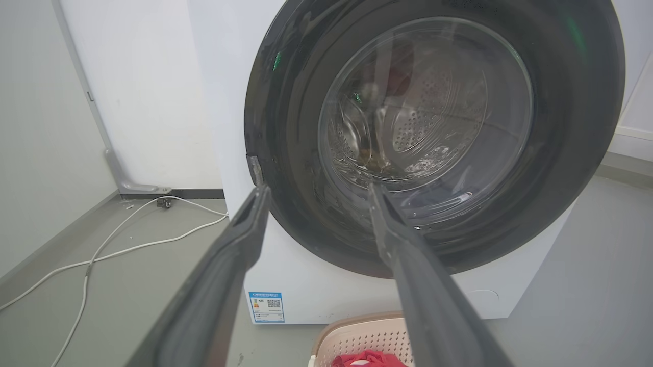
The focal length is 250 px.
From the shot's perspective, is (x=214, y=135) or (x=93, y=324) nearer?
(x=214, y=135)

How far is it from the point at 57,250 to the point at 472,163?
130.5 centimetres

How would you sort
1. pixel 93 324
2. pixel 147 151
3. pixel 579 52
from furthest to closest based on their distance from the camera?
1. pixel 147 151
2. pixel 93 324
3. pixel 579 52

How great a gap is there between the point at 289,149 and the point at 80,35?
99.1cm

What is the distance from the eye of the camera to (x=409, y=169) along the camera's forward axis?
0.452 meters

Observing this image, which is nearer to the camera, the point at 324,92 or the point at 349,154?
the point at 324,92

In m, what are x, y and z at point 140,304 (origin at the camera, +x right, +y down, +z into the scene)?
(-0.512, 0.355, 0.667)

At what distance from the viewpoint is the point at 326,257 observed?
0.426 meters

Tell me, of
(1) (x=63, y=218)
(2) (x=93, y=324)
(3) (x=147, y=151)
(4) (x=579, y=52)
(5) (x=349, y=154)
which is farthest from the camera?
(3) (x=147, y=151)

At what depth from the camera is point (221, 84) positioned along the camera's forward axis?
0.322 m

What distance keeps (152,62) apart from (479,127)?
1.007 metres

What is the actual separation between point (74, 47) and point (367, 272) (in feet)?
3.872

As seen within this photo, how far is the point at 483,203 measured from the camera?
40.4 centimetres

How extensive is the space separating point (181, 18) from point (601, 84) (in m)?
1.001

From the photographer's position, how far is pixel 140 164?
3.449ft

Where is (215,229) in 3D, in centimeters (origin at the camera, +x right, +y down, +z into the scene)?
(-42.4, 20.7, 96.0)

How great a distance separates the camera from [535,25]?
10.65 inches

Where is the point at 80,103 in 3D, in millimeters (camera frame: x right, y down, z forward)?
(-882, -260, 858)

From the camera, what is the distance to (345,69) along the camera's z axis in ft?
1.064

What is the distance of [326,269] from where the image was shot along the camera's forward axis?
48.9 cm

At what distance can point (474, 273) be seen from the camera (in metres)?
0.502

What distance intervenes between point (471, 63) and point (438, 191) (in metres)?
0.213
